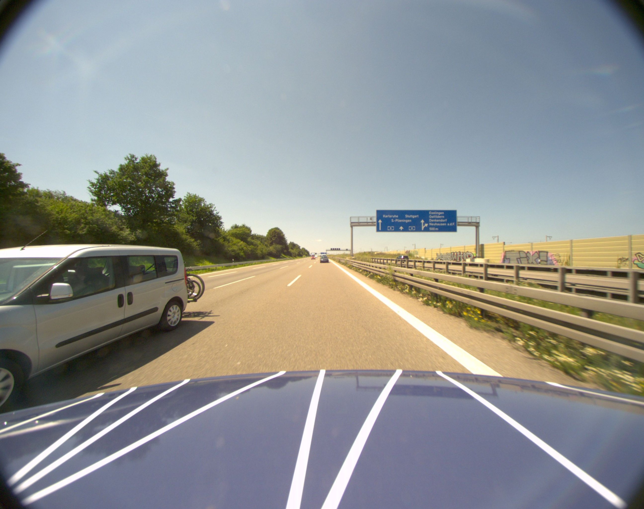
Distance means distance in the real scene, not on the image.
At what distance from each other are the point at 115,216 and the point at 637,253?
163ft

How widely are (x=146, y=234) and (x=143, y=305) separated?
26.1 metres

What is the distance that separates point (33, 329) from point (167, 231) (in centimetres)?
3304

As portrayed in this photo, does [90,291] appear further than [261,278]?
No

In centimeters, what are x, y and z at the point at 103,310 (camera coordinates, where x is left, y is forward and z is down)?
(324, 334, 78)

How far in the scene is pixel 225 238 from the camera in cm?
4574

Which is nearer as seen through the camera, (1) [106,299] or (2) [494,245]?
(1) [106,299]

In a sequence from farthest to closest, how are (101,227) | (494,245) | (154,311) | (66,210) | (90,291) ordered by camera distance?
(494,245) > (101,227) > (66,210) > (154,311) > (90,291)

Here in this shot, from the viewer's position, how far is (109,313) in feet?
11.3

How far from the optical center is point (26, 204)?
16.5 metres

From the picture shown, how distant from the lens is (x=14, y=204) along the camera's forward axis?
1606cm

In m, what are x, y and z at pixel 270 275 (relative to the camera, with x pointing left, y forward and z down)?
(4.48, 19.26, 1.60)

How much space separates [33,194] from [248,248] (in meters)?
38.1

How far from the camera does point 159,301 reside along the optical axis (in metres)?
4.46

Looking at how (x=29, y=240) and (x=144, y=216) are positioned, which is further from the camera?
(x=144, y=216)

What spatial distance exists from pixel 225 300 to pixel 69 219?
1788 cm

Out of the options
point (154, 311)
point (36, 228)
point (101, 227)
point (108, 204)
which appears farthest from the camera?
point (108, 204)

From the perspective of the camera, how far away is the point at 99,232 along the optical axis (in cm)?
1936

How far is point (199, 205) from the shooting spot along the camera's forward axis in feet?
123

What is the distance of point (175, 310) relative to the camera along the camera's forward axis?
5.01 m

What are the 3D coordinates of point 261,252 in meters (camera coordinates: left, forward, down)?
(17.08, 62.05, -1.37)

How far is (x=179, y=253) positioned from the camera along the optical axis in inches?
1236

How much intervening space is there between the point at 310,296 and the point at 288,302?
4.27ft
